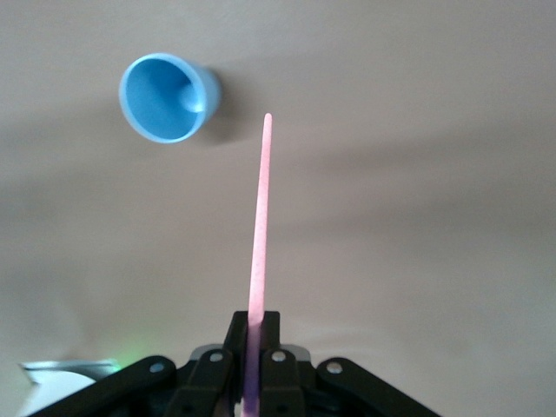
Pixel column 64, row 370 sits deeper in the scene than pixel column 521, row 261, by 170 millimetres.
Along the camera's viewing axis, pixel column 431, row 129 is 399 millimetres out.
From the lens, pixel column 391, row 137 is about 407 millimetres away.
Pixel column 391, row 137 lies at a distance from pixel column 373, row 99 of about 51 millimetres.
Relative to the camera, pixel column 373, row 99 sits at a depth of 391 millimetres.
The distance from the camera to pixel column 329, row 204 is 449 millimetres.
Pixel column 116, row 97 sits 417 millimetres from the camera.
